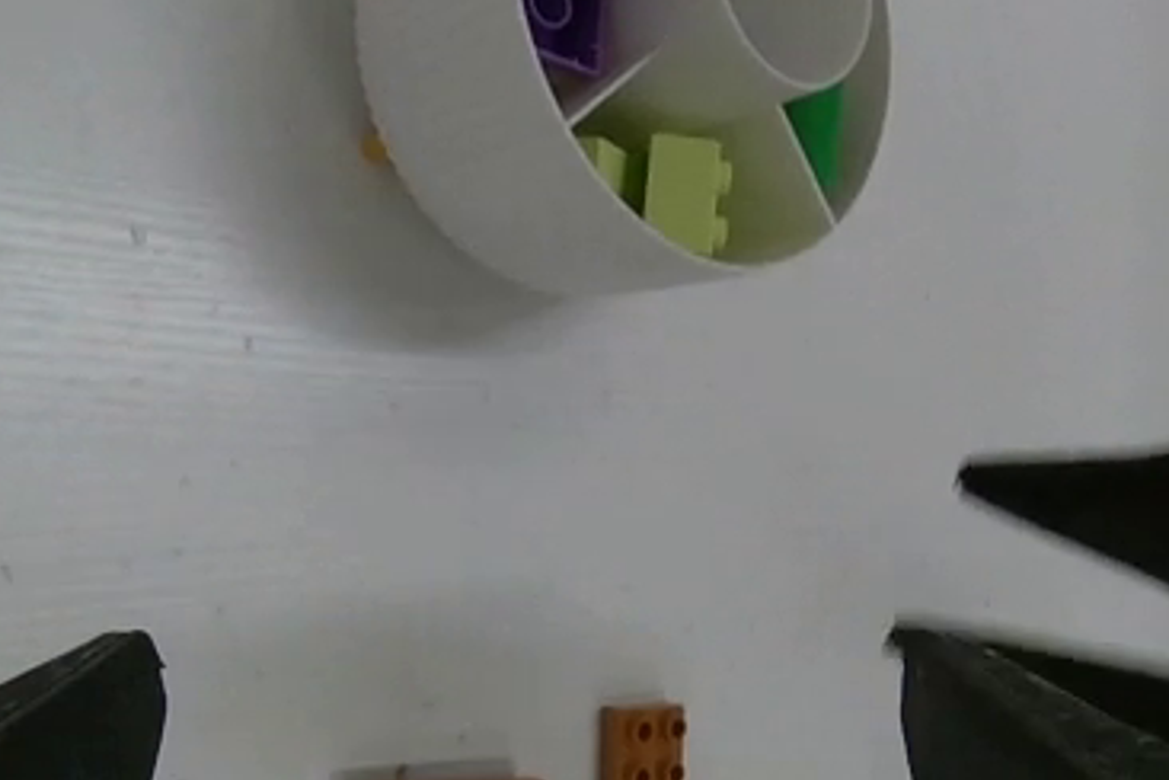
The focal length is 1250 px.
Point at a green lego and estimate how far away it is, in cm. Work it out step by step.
Pixel: (685, 167)
Edges: (683, 243), (690, 137)
Size in the image = √((690 − 683)² + (243 − 137)²) = 106 px
Real size ≈ 2.9 cm
Distance from the camera = focal length × real size / size in the image = 1250 × 2.9 / 106 = 34.2 cm
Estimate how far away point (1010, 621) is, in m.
0.60
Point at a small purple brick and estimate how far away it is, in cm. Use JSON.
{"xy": [566, 11], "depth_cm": 31.6}
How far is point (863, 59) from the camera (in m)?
0.39
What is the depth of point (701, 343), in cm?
46.6
